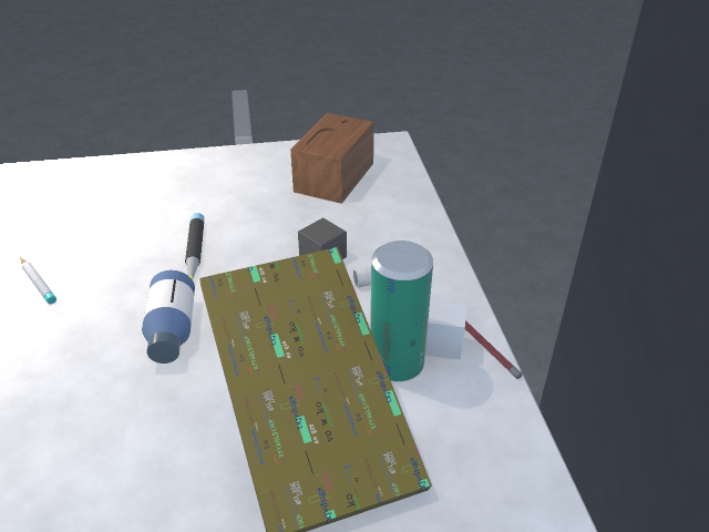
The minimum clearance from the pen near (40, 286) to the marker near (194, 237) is 140 millimetres.
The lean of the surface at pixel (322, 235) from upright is 89°.
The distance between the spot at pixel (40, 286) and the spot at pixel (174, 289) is 171 millimetres.
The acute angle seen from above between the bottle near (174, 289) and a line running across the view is 84°.
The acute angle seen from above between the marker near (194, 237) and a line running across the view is 84°.
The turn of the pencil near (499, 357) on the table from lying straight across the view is 59°.
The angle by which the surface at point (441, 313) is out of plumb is 90°.
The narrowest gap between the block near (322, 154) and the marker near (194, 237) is 127 millimetres.
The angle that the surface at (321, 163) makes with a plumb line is 0°.
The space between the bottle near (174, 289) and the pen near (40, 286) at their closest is 107 millimetres.
